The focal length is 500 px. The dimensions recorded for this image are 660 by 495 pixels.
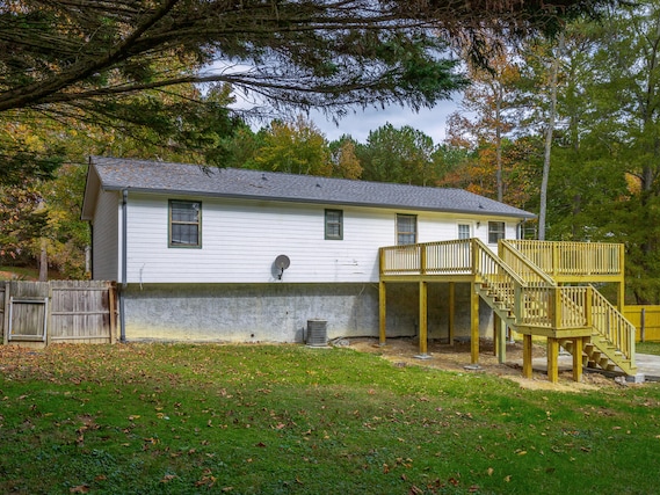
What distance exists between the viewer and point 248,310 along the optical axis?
1455 centimetres

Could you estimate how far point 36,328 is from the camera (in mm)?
11536

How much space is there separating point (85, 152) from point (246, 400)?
19.0 m

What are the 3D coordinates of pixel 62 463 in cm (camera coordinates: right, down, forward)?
(-245, 197, 450)

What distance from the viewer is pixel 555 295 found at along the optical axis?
10.1 m

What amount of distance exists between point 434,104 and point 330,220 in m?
10.8

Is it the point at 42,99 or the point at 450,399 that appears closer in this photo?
the point at 42,99

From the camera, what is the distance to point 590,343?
10771 millimetres

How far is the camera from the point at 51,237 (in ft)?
73.4

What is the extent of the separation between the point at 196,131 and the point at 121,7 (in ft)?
4.76

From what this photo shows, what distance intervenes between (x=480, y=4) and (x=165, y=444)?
4963mm

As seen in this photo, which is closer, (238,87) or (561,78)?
(238,87)

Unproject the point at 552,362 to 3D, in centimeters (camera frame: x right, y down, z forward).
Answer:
(459, 237, 1037)

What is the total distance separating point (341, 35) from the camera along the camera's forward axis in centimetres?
426

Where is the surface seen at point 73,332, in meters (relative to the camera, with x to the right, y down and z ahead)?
(-6.36, 2.10, 12.23)

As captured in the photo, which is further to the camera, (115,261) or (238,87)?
(115,261)

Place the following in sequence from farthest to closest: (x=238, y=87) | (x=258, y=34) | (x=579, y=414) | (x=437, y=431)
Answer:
(x=579, y=414), (x=437, y=431), (x=238, y=87), (x=258, y=34)

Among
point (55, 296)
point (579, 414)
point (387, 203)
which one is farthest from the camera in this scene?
point (387, 203)

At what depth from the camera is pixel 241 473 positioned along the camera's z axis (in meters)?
4.61

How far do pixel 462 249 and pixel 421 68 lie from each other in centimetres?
908

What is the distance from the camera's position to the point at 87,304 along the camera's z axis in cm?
1250

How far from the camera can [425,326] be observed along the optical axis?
14.3 m

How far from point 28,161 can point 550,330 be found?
31.0ft
